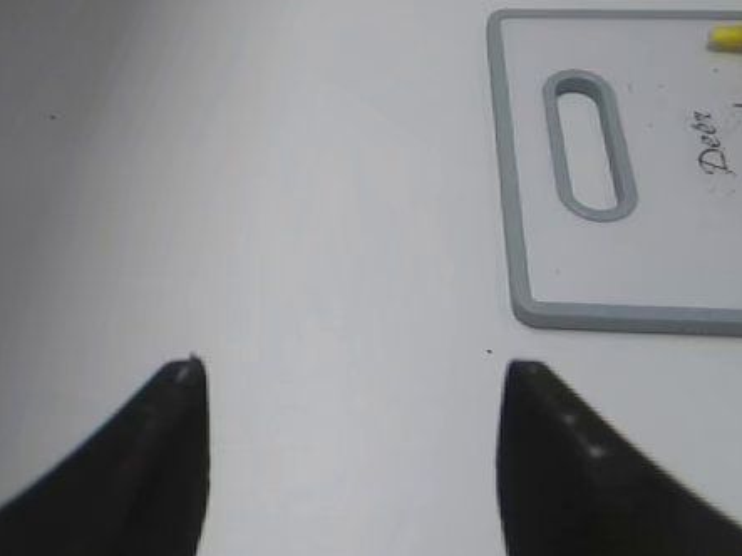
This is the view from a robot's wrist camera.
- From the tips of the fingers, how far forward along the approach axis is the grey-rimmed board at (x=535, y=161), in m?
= 0.324
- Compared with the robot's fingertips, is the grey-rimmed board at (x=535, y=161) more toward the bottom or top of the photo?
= top
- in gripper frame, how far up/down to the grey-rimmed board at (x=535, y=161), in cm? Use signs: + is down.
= 6.2
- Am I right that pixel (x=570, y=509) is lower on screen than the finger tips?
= yes
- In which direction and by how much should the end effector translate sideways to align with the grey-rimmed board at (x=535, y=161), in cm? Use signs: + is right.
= 10.3
